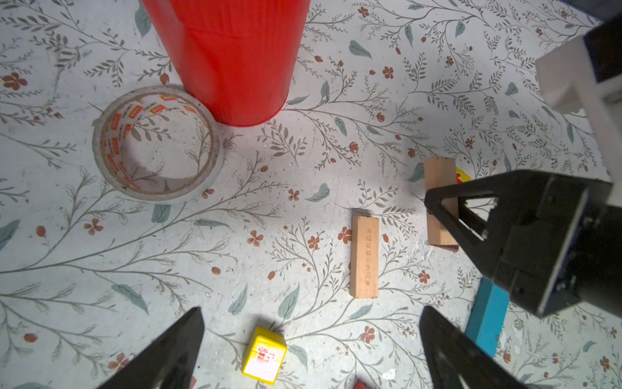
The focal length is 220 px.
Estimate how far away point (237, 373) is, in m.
0.19
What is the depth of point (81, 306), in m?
0.17
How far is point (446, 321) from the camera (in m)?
0.08
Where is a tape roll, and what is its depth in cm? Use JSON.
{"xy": [156, 136], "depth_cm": 20.0}
